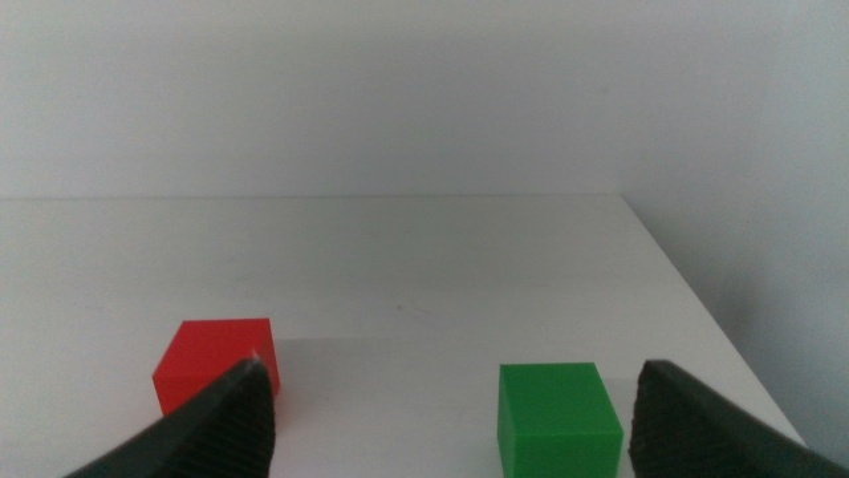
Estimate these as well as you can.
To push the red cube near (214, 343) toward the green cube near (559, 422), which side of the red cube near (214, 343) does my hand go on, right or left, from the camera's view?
left

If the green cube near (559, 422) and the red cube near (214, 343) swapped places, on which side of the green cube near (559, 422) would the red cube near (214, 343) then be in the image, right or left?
right

